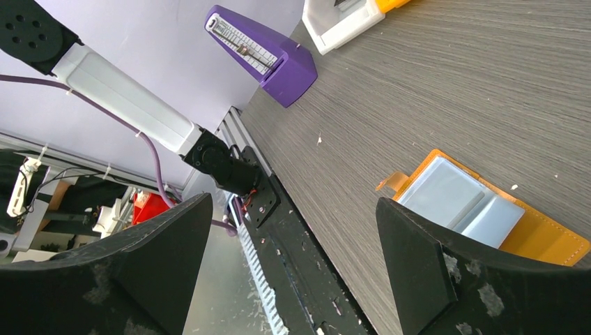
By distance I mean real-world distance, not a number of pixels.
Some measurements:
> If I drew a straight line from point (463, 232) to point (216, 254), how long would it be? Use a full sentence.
A string stretched from point (463, 232) to point (216, 254) would measure 464 mm.
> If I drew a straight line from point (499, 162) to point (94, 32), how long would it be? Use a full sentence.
A string stretched from point (499, 162) to point (94, 32) would measure 748 mm.
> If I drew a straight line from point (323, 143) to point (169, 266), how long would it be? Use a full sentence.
A string stretched from point (323, 143) to point (169, 266) would measure 386 mm.
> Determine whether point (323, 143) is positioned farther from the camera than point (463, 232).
Yes.
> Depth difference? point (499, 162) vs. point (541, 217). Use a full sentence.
The front-to-back separation from point (541, 217) back to point (499, 162) is 53 mm.
